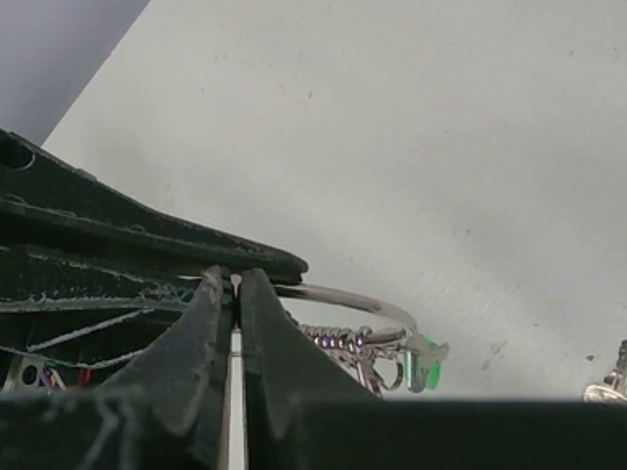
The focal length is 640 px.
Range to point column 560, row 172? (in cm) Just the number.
44.0

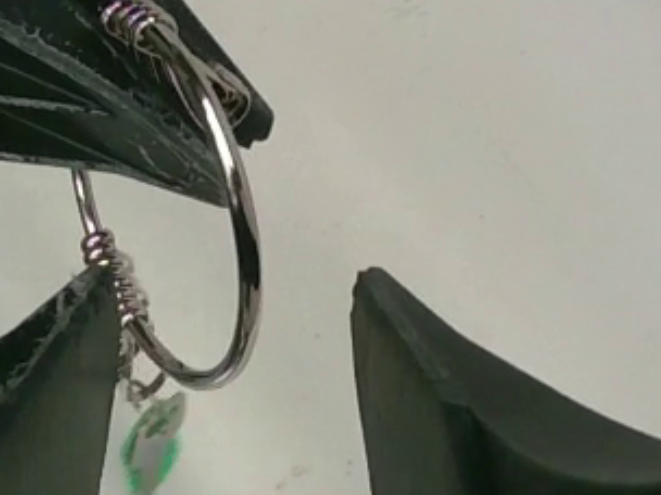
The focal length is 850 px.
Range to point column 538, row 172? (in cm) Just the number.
60.6

